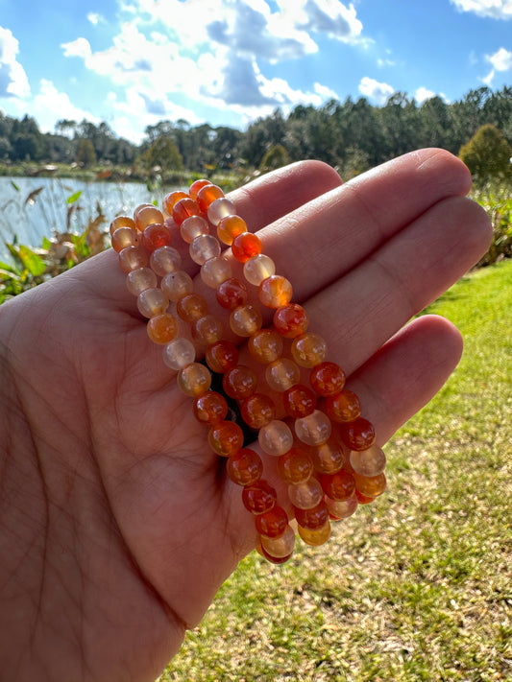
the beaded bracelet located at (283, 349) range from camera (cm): 15.6
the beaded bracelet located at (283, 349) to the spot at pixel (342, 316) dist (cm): 1.4
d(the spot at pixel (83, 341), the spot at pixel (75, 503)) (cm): 3.2
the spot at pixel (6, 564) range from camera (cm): 13.3
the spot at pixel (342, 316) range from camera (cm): 15.3
